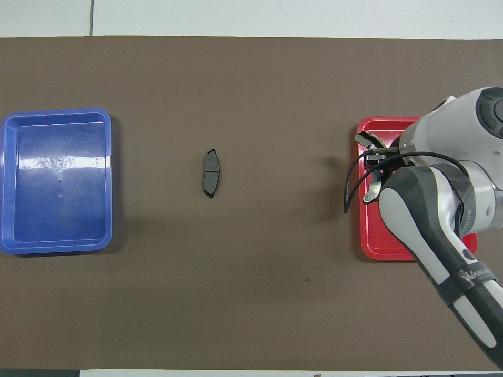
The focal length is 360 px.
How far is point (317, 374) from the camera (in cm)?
81.0
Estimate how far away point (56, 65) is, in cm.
89.1
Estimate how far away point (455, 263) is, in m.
0.394
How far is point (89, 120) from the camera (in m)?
0.867
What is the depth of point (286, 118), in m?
0.882
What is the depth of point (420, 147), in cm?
53.5
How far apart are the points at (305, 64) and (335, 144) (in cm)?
21.1
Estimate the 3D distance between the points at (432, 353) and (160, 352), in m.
0.615
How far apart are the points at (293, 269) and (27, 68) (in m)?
0.817
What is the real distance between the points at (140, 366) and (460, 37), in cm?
110.4
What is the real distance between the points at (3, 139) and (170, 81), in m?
0.412
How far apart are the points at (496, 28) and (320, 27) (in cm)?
44.2
